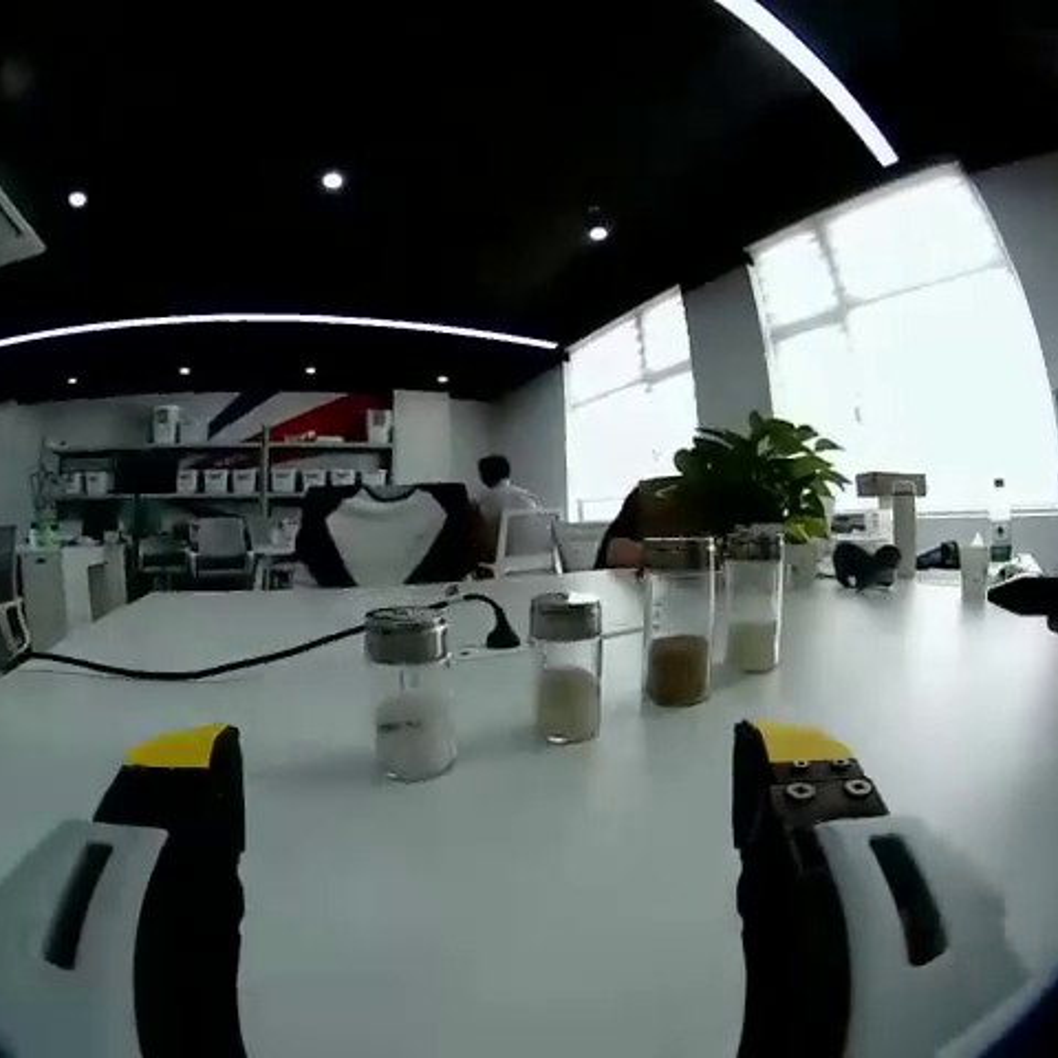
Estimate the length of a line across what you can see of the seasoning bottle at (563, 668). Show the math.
True size ≈ 3.8 cm
Endpoints: (536, 668), (600, 668)
Apparent size = 600 − 536 = 64 px
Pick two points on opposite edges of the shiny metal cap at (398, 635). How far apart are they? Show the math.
True size ≈ 4.1 cm
Endpoints: (364, 635), (446, 635)
Apparent size = 446 − 364 = 82 px
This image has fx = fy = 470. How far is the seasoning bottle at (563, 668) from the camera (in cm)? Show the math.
Depth = focal length × true size ÷ apparent size = 470 × 3.8 ÷ 64 = 27.9 cm
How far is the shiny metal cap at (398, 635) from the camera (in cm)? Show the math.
Depth = focal length × true size ÷ apparent size = 470 × 4.1 ÷ 82 = 23.5 cm
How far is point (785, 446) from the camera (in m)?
0.807
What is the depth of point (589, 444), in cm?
409.0
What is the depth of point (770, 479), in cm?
82.6
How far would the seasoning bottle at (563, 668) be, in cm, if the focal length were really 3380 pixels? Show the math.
Depth = focal length × true size ÷ apparent size = 3380 × 3.8 ÷ 64 = 200.7 cm
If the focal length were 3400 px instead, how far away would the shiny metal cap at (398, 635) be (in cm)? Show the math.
Depth = focal length × true size ÷ apparent size = 3400 × 4.1 ÷ 82 = 170.0 cm
